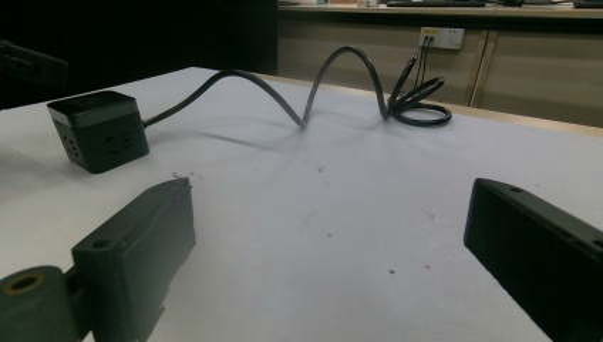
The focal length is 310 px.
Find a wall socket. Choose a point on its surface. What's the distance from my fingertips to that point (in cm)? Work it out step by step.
Where the fingertips would meet: pixel (325, 188), depth ≈ 11.2 cm
Wall socket: pixel (443, 34), depth ≈ 130.8 cm
Ahead = object depth - fingertip depth = 130.8 - 11.2 = 119.6 cm
Right of the fingertips ≈ 59.6 cm
Down from the fingertips ≈ -58.4 cm
Straight-line distance = √(ahead² + right² + down²) = √(119.6² + 59.6² + (-58.4)²) = 145.8 cm
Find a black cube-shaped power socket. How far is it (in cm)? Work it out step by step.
Location: (100, 131)
Opposite edges: (88, 95), (113, 168)
Apparent size = √((113 - 88)² + (168 - 95)²) = 77 px
Physical size ≈ 7.1 cm
Distance = focal length × physical size / apparent size = 310 × 7.1 / 77 = 28.6 cm
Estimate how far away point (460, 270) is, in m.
0.179
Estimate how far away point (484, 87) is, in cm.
132.7
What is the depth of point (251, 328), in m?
0.151
